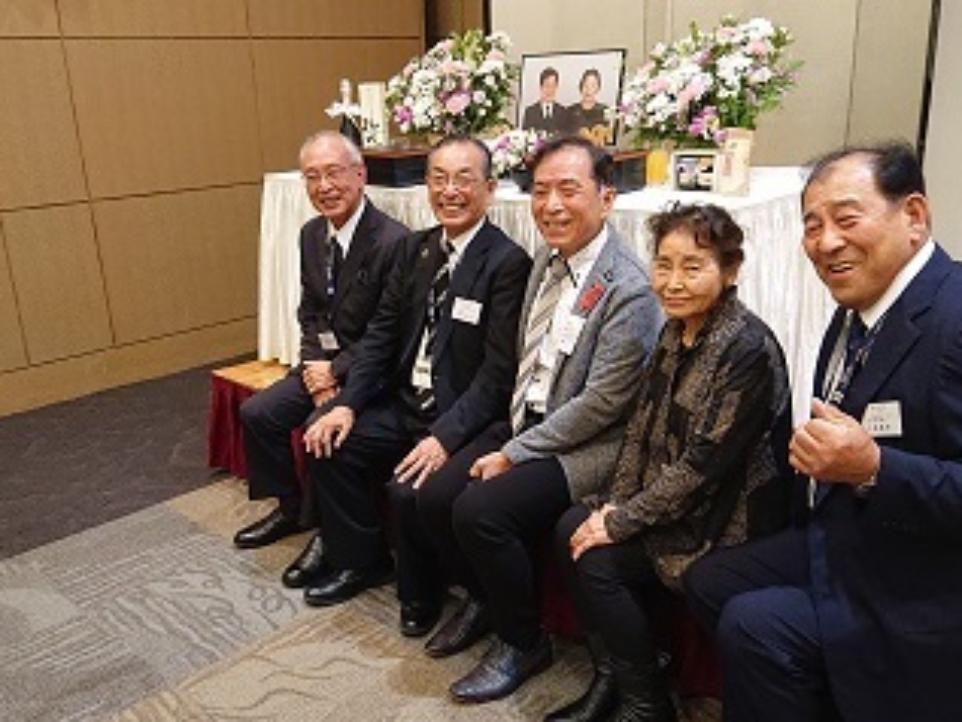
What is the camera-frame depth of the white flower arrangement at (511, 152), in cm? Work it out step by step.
Edges: (484, 140), (546, 140)
Real span across the line of sight ≈ 21.7 cm
Span in pixels = 546 - 484 = 62 px
Focal length ≈ 880 px
Depth = focal length * real span / span in pixels = 880 * 21.7 / 62 = 308.0 cm
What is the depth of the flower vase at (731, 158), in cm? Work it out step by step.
Edges: (736, 127), (729, 195)
Real span across the line of sight ≈ 20.4 cm
Span in pixels = sqrt((736 - 729)^2 + (195 - 127)^2) = 68 px
Depth = focal length * real span / span in pixels = 880 * 20.4 / 68 = 264.0 cm
